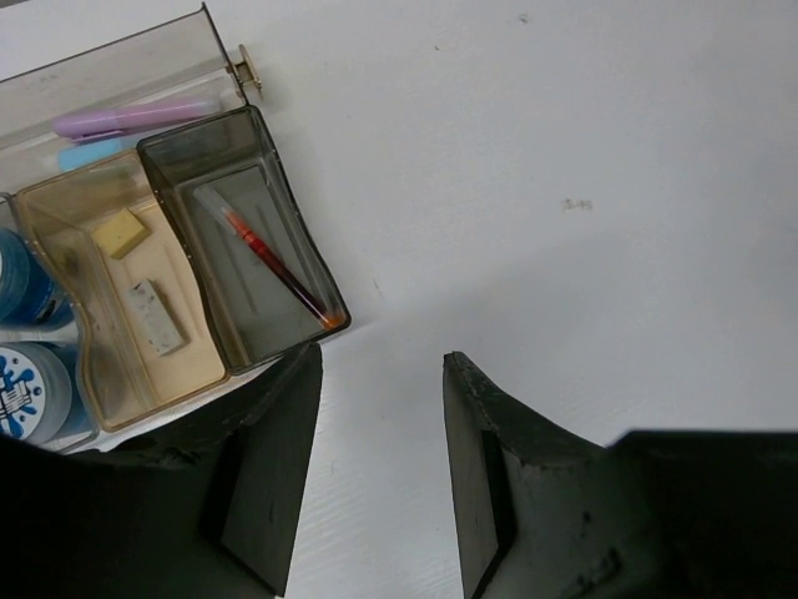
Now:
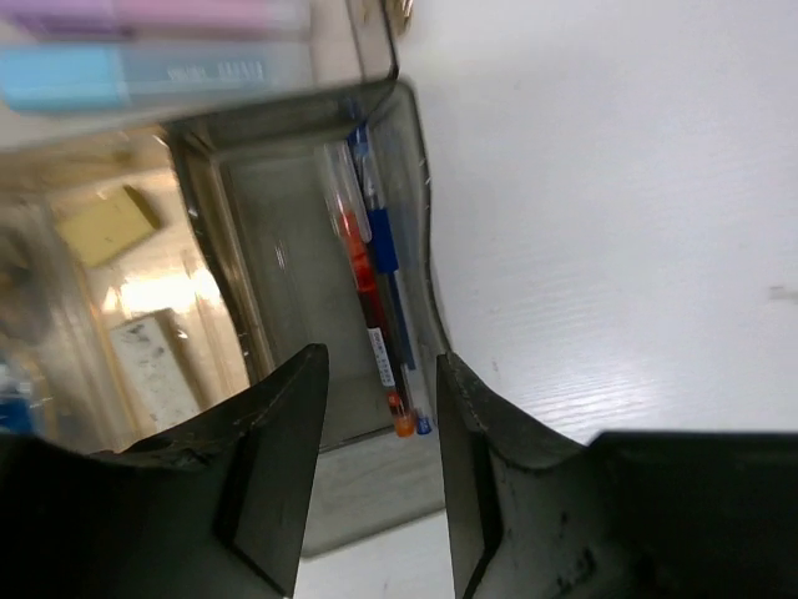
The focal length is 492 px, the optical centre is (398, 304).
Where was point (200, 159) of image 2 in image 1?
[168, 188]
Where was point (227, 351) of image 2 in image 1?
[196, 300]
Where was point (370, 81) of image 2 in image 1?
[236, 110]
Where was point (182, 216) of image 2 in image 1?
[162, 223]
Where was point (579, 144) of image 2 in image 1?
[393, 140]
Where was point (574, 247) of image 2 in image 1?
[407, 199]
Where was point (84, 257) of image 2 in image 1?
[105, 250]
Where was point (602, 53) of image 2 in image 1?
[394, 90]
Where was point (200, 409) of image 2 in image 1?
[179, 334]
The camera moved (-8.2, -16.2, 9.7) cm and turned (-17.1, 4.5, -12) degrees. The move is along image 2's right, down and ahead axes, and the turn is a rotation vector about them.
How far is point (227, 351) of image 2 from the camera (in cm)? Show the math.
Same point in image 1: (196, 300)
Lens distortion: small
Without the rotation = (196, 300) rotated by (17.1, -4.5, 12) degrees = (157, 94)
Shift in y = 94 - 351 = -257 px
Pixels from centre = 94 - 304 = -210 px
Depth = (focal length * move down - pixels from centre * move ahead) / shift = (492 * (-16.2) - (-210) * 9.7) / (-257) = (-7970.4 - (-2037)) / (-257) = -5933.4 / (-257) = 23.1 cm
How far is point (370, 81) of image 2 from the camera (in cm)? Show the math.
Same point in image 1: (236, 110)
Lens distortion: small
Without the rotation = (236, 110) rotated by (17.1, -4.5, 12) degrees = (226, -143)
Shift in y = -143 - 81 = -224 px
Pixels from centre = -143 - 304 = -447 px
Depth = (focal length * move down - pixels from centre * move ahead) / shift = (492 * (-16.2) - (-447) * 9.7) / (-224) = (-7970.4 - (-4335.9)) / (-224) = -3634.5 / (-224) = 16.2 cm
